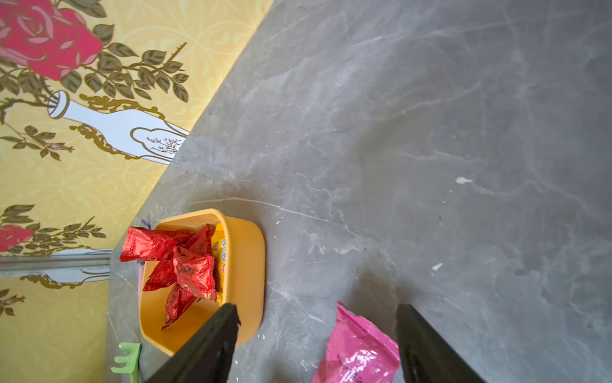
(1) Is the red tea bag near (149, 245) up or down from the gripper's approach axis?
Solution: down
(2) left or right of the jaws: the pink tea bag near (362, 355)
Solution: right
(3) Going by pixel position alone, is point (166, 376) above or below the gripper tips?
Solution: below
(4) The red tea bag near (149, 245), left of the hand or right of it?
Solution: left
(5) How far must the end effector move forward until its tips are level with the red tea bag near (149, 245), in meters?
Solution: 0.203m
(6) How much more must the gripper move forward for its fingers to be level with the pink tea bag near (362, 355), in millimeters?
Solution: 27mm
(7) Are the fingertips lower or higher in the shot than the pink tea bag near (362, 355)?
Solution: higher
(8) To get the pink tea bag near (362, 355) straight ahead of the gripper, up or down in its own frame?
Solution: down
